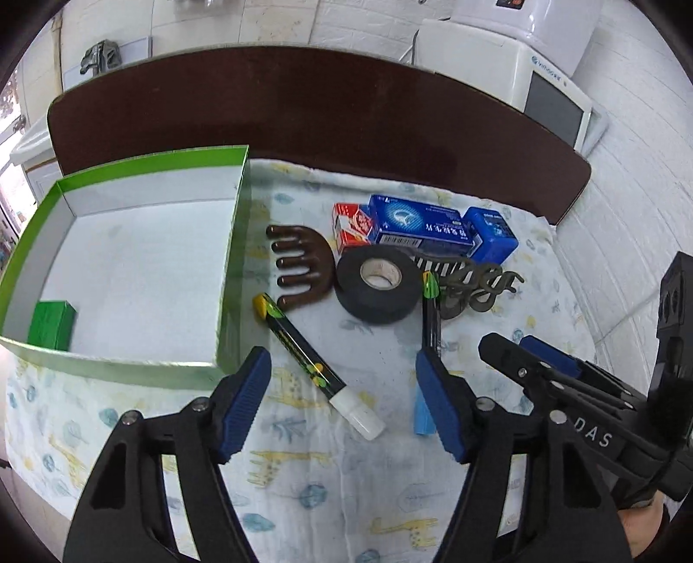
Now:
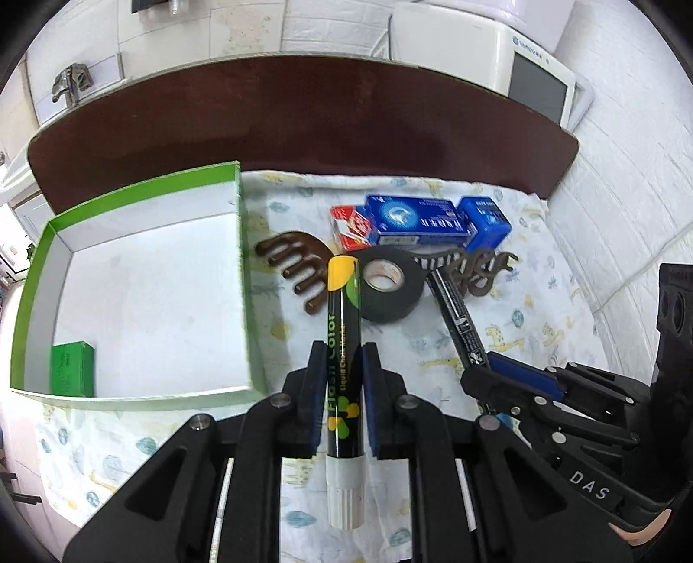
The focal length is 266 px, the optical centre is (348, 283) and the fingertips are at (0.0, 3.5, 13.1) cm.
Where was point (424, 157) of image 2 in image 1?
[435, 167]
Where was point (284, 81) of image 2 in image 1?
[303, 73]
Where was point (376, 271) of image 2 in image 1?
[373, 270]
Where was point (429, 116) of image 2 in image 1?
[442, 124]
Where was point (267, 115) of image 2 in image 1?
[283, 105]
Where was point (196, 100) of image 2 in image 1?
[216, 81]
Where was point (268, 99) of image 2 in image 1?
[285, 89]
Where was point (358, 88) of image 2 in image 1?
[375, 88]
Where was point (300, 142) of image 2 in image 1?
[312, 136]
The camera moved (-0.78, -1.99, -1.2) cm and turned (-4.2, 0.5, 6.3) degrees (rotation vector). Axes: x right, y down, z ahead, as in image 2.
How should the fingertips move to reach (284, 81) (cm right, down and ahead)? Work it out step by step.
In image 1: (303, 73)
Lens distortion: too large to triangulate
Depth by eye ≈ 18.5 cm
Right of the camera ≈ -5.8 cm
Down from the camera ≈ -18.4 cm
Offset = (right, down, depth) - fingertips = (-5.8, -18.4, 18.5) - (0.0, 3.5, 13.1) = (-5.8, -21.9, 5.4) cm
Between the fingers? no
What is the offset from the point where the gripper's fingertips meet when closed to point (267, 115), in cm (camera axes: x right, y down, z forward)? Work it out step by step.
In image 1: (283, 105)
Lens distortion: too large to triangulate
Depth by eye ≈ 21.3 cm
Right of the camera ≈ -7.8 cm
Down from the camera ≈ -16.3 cm
Offset = (right, down, depth) - fingertips = (-7.8, -16.3, 21.3) - (0.0, 3.5, 13.1) = (-7.8, -19.8, 8.2) cm
Between the fingers? no
